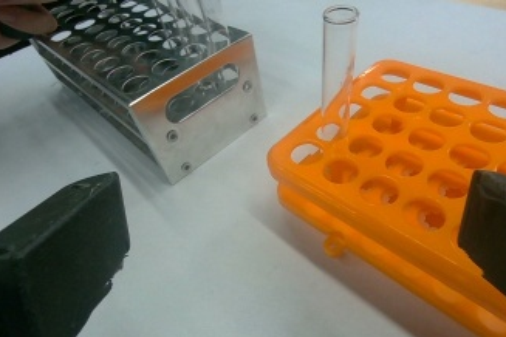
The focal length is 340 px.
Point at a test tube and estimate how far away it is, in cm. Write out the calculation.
Location: (341, 27)
Endpoints: (321, 71), (352, 72)
Size in pixels = √((352 - 321)² + (72 - 71)²) = 31 px
Physical size ≈ 1.4 cm
Depth = focal length · physical size / size in pixels = 340 · 1.4 / 31 = 15.4 cm
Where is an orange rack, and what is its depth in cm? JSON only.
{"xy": [375, 183], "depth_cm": 16.5}
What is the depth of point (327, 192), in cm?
16.4
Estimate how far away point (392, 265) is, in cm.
16.0
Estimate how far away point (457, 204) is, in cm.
14.7
